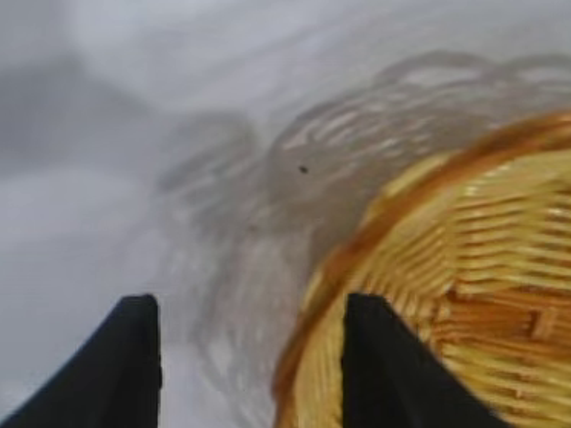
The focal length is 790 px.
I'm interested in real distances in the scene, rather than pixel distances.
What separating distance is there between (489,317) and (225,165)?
2.72 inches

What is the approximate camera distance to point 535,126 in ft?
0.608

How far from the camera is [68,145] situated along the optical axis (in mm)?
166

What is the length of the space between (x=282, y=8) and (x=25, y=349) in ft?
0.311

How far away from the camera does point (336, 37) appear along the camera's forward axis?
0.568 ft

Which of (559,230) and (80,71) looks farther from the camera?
(559,230)

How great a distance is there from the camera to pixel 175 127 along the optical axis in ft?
0.559

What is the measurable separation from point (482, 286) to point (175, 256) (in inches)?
2.75

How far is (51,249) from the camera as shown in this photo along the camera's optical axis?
0.565 feet

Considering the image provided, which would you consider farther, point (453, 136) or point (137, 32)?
point (453, 136)

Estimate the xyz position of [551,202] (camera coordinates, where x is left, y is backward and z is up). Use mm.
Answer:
(-60, -181, 3)

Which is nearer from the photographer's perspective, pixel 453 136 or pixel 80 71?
pixel 80 71

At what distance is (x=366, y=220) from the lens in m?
0.184

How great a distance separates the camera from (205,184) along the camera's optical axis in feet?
0.578

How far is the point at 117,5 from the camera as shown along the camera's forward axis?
0.524 ft

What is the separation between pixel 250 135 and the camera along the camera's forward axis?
0.175 m

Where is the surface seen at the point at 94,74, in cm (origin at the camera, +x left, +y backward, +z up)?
(4.0, -16.3, 2.9)

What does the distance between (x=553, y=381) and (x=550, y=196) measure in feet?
0.145

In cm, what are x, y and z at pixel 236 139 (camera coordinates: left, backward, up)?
(1.1, -17.5, 1.7)

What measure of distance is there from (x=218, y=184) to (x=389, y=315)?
2.83 inches
